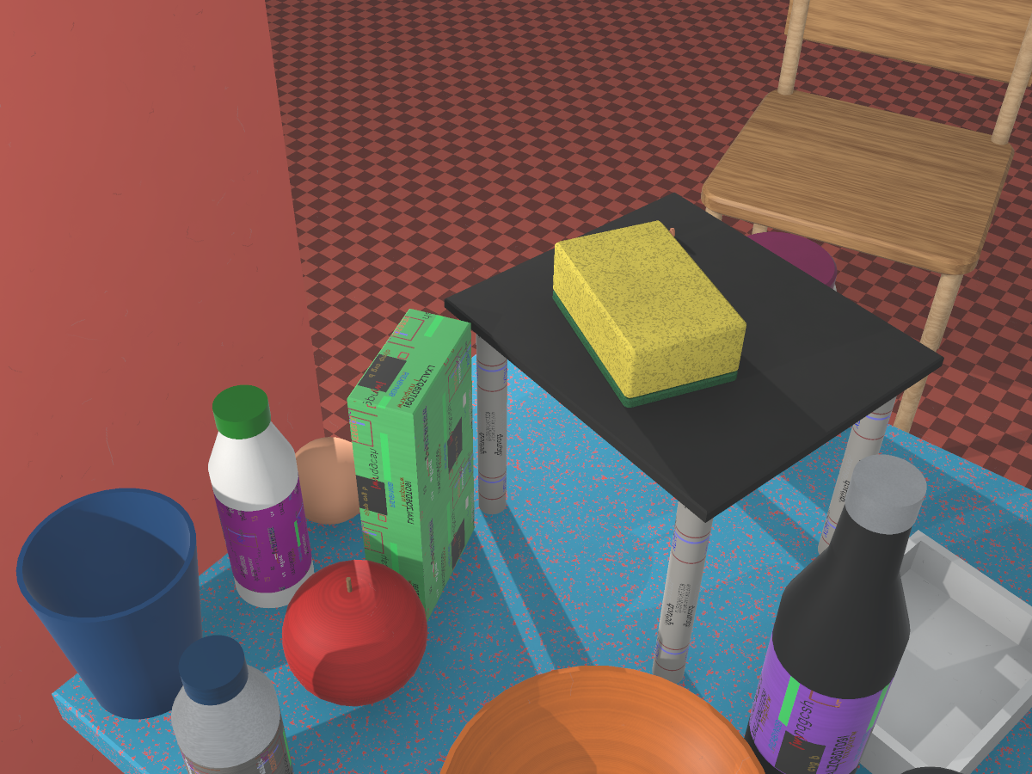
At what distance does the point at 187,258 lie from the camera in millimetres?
1106

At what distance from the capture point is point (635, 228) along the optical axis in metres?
0.66

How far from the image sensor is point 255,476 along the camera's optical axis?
2.107 feet

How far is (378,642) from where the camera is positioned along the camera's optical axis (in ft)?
2.04

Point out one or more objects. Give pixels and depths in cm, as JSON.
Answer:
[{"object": "sponge", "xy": [647, 313], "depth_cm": 59.7}, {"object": "bottle", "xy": [258, 500], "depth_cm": 65.0}]

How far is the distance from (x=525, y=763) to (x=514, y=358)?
219 mm

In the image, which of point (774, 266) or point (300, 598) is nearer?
point (300, 598)

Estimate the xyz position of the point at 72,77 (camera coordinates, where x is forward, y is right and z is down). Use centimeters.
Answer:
(92.2, -35.2, -24.6)

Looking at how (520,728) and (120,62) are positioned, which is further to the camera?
(120,62)

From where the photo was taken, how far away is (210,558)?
1.33 m

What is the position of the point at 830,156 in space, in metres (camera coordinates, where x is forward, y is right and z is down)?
(1.950, 0.529, -0.387)

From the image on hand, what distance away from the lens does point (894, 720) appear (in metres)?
0.66

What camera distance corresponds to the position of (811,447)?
0.59 m

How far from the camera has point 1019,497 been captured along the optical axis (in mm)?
791

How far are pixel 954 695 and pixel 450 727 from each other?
29.1 cm

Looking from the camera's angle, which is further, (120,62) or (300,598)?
(120,62)

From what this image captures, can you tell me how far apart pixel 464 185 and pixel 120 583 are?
213.4 centimetres

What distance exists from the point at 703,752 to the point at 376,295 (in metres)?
1.87
